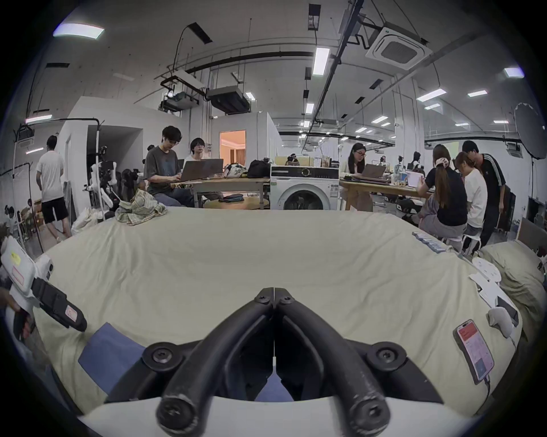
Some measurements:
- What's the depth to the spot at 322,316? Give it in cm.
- About 25.3 cm.
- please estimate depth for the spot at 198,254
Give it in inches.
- It's roughly 17.8 in from the lens.
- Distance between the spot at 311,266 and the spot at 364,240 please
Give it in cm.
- approx 28.8 cm
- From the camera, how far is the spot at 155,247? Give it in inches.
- It's 18.6 in away.
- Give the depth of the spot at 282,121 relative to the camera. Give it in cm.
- Roughly 707.4 cm from the viewpoint.
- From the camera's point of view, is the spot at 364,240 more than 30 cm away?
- yep
